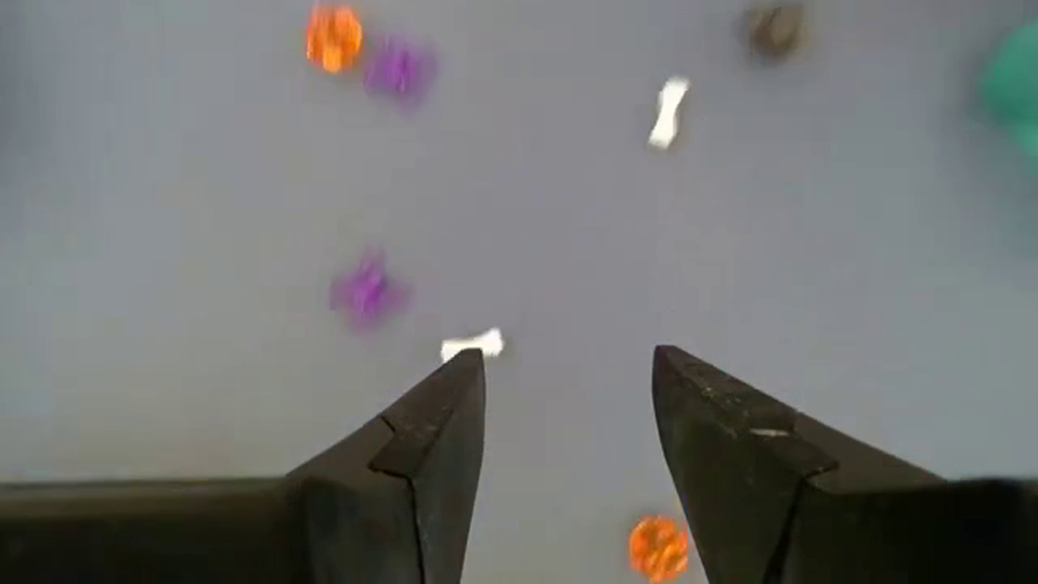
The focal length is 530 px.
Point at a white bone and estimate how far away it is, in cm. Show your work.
Pixel: (675, 88)
Edge pixels: (657, 148), (678, 76)
Span in the image = sqrt((678 - 657)^2 + (148 - 76)^2) = 75 px
Physical span: about 3.2 cm
Distance = focal length * physical span / span in the image = 530 * 3.2 / 75 = 22.6 cm
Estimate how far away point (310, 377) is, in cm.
22.1
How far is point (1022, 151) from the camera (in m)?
0.216
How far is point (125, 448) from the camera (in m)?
0.223
